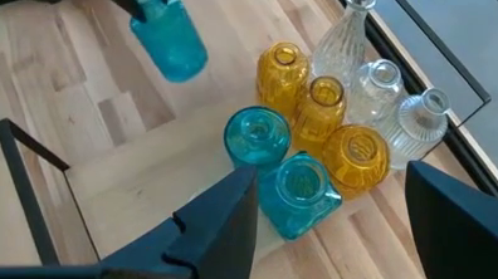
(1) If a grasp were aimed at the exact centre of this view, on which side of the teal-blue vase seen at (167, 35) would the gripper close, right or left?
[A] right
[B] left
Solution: [A]
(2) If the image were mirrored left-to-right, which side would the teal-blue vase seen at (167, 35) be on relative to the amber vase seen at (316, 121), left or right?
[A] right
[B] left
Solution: [A]
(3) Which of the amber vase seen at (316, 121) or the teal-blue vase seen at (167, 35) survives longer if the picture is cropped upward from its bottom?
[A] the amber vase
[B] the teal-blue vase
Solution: [B]
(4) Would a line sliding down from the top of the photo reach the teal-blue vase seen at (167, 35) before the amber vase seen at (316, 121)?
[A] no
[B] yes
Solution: [B]
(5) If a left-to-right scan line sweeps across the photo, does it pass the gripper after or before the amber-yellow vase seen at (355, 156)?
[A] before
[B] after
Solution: [A]
